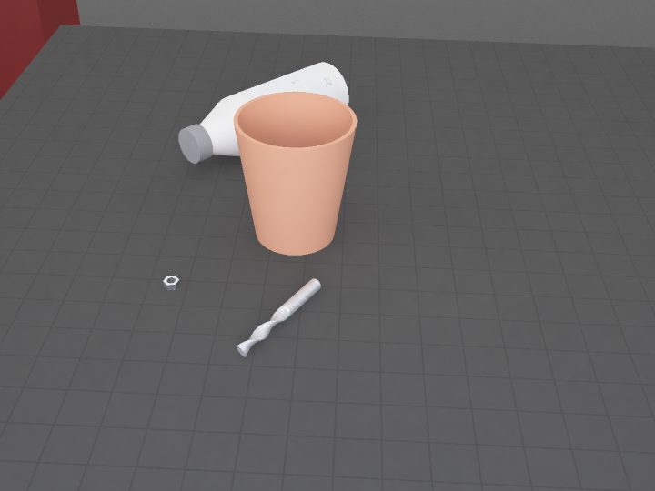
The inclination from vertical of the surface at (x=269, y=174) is 8 deg.
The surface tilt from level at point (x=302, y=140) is 82 deg.
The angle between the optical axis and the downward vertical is 53 deg.
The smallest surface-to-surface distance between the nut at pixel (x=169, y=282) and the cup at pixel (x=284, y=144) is 2.8 inches.
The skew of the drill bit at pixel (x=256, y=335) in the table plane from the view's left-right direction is 56 deg.
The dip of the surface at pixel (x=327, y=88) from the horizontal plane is 51 deg.
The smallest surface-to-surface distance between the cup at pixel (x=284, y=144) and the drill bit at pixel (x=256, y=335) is 1.4 inches.
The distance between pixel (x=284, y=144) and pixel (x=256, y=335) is 6.5 inches.
